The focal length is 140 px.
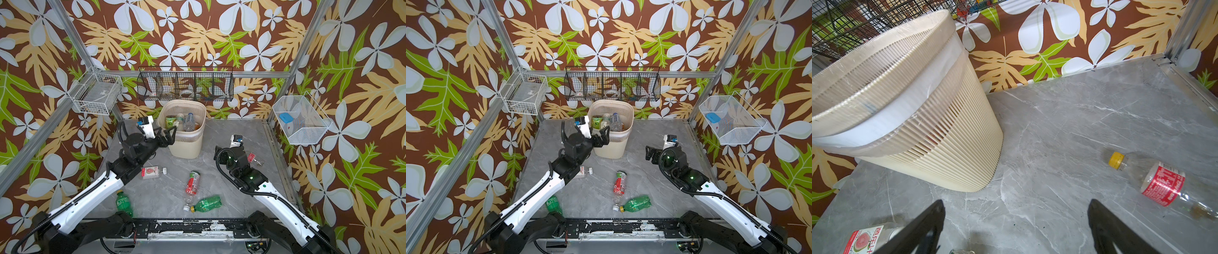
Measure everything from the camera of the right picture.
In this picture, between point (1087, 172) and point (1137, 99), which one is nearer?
point (1087, 172)

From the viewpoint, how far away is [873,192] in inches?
18.33

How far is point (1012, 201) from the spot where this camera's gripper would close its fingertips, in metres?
0.255

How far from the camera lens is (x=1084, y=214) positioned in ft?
0.900

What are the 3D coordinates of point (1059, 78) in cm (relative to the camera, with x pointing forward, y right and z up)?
(54.2, 17.4, 17.2)

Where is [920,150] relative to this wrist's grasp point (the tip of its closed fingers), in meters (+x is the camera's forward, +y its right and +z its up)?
(0.100, -0.130, 0.019)

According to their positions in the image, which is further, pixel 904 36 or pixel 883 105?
pixel 904 36

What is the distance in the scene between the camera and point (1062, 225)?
0.901ft

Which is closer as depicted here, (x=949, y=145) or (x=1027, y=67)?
(x=949, y=145)

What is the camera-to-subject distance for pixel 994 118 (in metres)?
0.379

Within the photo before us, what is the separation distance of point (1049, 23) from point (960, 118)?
1.256ft

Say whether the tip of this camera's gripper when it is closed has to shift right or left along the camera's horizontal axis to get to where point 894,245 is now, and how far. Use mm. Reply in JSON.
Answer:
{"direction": "left", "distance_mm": 52}

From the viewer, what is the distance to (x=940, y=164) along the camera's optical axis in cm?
23.2

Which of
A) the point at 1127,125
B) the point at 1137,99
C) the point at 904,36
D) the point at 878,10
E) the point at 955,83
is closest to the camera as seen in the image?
the point at 955,83

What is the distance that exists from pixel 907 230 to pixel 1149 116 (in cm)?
47.3

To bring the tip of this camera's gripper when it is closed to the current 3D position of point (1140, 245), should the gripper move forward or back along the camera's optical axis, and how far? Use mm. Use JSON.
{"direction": "back", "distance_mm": 36}

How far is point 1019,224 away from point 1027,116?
273mm

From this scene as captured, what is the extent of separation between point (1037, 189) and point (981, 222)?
5.66 inches

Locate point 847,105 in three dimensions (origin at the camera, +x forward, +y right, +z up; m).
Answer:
(0.124, -0.145, 0.017)

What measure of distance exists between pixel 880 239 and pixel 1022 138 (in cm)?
39.4

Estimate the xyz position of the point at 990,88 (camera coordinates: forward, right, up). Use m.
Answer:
(0.610, -0.099, 0.150)

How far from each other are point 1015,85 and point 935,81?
43.6 centimetres

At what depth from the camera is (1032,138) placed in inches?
15.96

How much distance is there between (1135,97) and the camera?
1.259ft

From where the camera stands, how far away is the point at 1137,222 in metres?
0.247

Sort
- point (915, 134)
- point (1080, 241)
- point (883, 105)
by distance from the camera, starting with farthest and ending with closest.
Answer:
point (1080, 241) → point (915, 134) → point (883, 105)

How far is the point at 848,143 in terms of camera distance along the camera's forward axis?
15.2 cm
